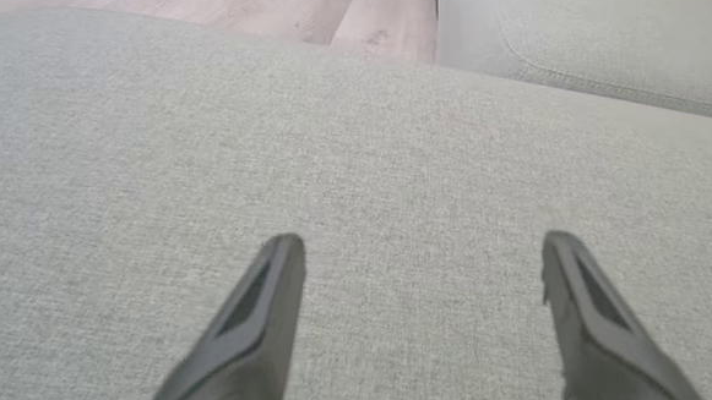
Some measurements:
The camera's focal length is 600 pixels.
pixel [288, 69] camera distance ... 41.8 cm
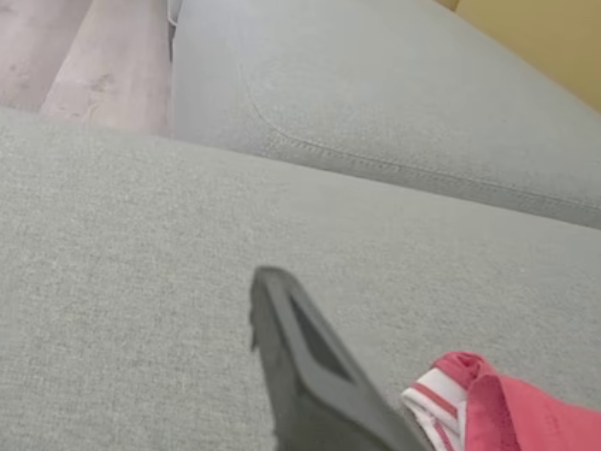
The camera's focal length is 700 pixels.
pixel [271, 104] camera distance ... 75.9 cm
